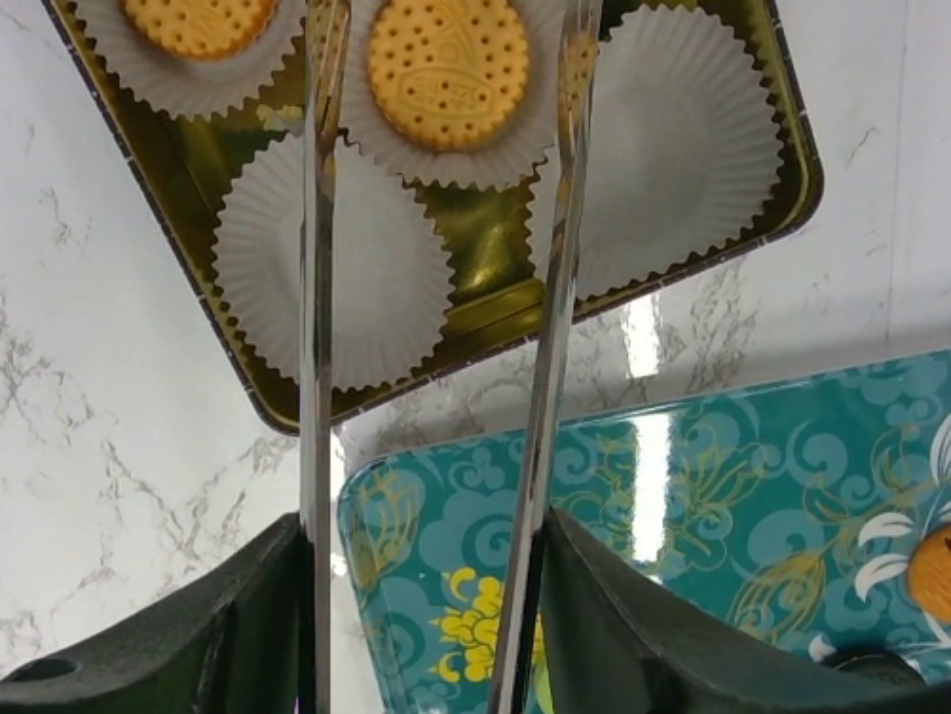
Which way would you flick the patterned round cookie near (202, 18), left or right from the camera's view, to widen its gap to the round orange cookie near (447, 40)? left
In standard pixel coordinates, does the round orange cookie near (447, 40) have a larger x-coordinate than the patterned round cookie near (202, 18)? yes
